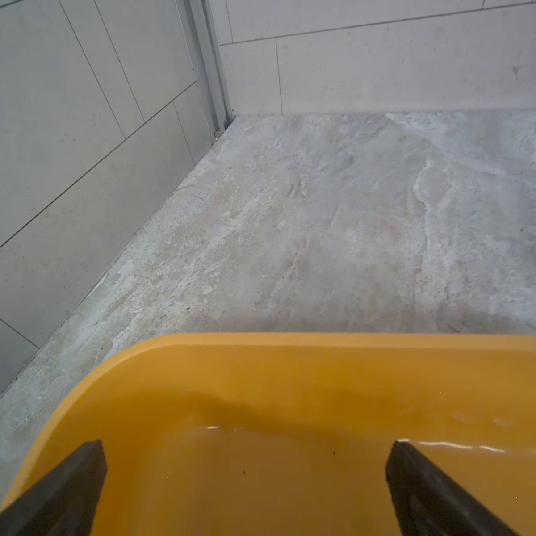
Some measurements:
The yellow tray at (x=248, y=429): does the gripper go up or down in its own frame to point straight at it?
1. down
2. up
1
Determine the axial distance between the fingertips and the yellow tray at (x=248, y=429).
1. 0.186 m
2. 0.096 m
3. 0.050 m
3
